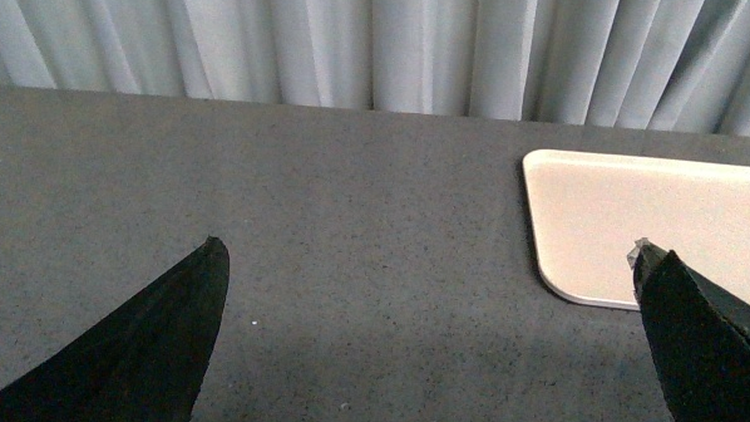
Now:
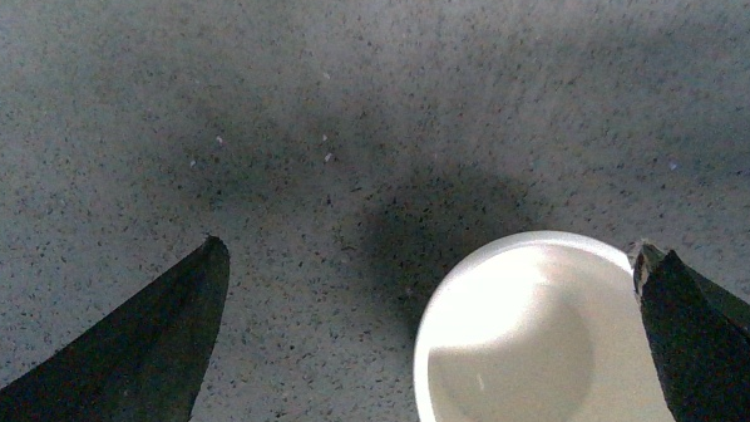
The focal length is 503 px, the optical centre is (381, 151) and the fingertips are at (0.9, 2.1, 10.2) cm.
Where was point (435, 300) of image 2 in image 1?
out of view
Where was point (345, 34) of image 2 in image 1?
[377, 312]
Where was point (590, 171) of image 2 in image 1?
out of view
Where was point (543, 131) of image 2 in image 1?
[529, 420]
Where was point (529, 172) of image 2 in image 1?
out of view
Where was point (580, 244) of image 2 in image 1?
out of view
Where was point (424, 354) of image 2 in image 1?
out of view
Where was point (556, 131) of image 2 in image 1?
out of view
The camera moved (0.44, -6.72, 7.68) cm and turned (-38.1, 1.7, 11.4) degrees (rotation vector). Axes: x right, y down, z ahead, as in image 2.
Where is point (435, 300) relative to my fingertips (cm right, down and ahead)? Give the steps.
In image 1: out of view, so can't triangulate
Estimated depth ≈ 16.3 cm
Right of the camera = (x - centre x) · depth / focal length = (435 - 381) · 16.3 / 503 = 1.7 cm
Down from the camera = (y - centre y) · depth / focal length = (300 - 151) · 16.3 / 503 = 4.8 cm
Offset = (right, down, depth) - fingertips = (1.7, 4.8, 16.3) - (0.9, 2.1, 10.2) = (0.8, 2.7, 6.1) cm
Between the fingers? no
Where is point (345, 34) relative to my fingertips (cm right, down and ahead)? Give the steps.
In image 1: (377, 312)
Lens distortion: small
With the camera's turn undone = (377, 312) rotated by (38.1, -1.7, -11.4) degrees = (359, -34)
Parallax in y = -34 - 34 = -68 px
Pixels from centre = -34 - 151 = -185 px
Depth = (focal length · move down - pixels from centre · move ahead) / parallax = (503 · (-6.72) - (-185) · 7.68) / (-68) = (-3380.16 - (-1420.8)) / (-68) = -1959.36 / (-68) = 28.8 cm
Right of the camera = (x - centre x) · depth / focal length = (345 - 381) · 28.8 / 503 = -2.1 cm
Down from the camera = (y - centre y) · depth / focal length = (34 - 151) · 28.8 / 503 = -6.7 cm
Offset = (right, down, depth) - fingertips = (-2.1, -6.7, 28.8) - (0.9, 2.1, 10.2) = (-3.0, -8.8, 18.6) cm
Between the fingers? no
